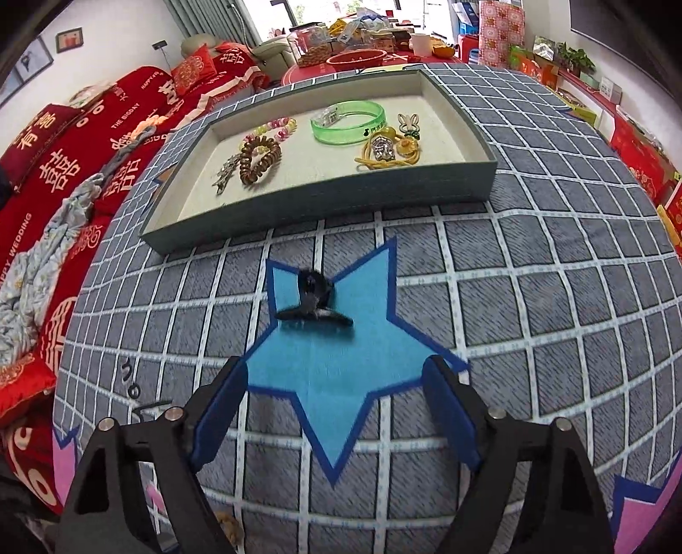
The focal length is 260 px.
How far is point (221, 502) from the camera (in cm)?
10.6
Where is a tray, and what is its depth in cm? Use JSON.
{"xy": [313, 191], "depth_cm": 15.2}
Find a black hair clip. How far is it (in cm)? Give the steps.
Location: (316, 289)
Edge pixels: (314, 320), (319, 272)
Span in pixels = √((319 − 314)² + (320 − 272)²) = 48 px
Actual span ≈ 2.5 cm
Depth = focal length × actual span / span in pixels = 260 × 2.5 / 48 = 13.5 cm
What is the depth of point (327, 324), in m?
0.143
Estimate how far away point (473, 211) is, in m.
0.151
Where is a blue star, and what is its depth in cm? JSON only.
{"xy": [332, 372], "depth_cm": 13.0}
